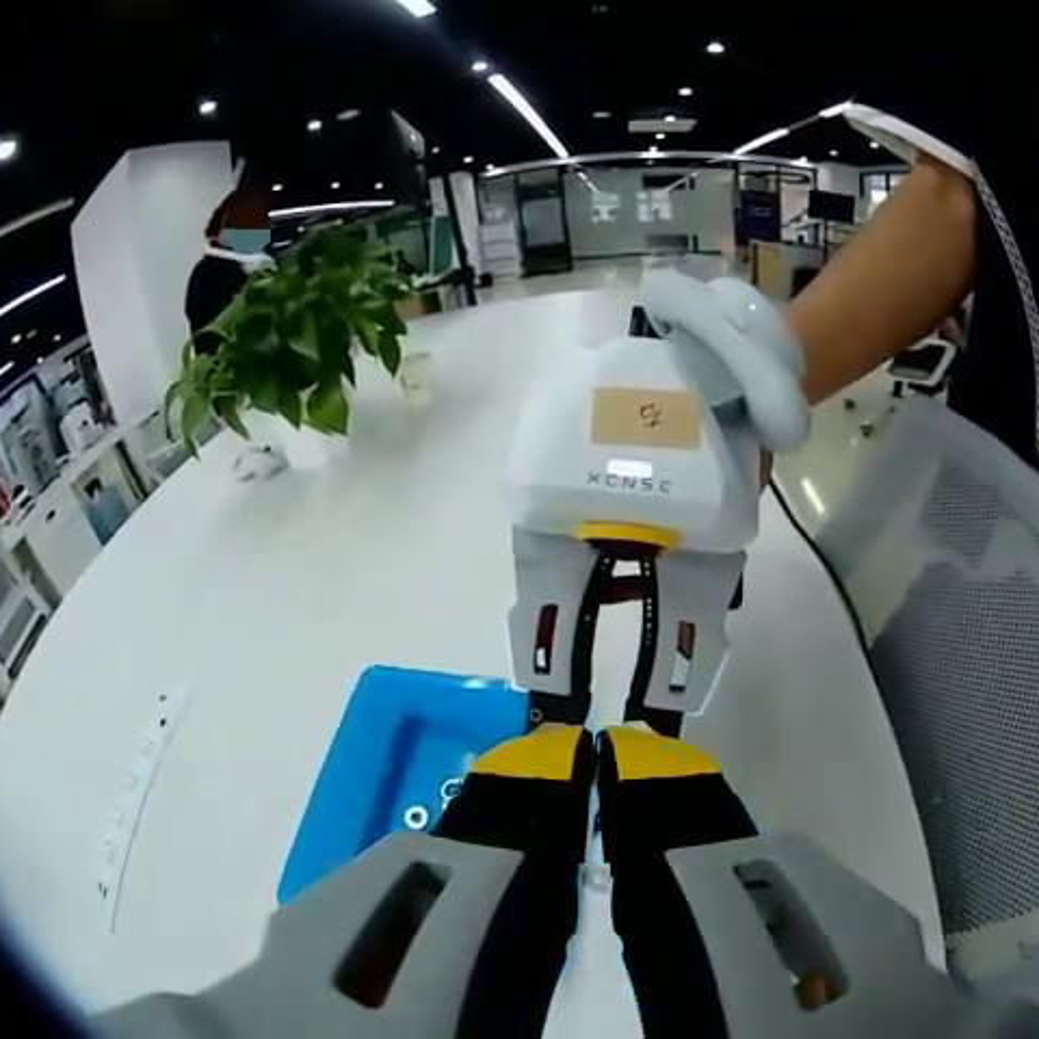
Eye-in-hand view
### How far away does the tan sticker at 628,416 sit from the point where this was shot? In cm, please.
It's 10.7 centimeters away.

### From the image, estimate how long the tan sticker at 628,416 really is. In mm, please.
About 25 millimeters.

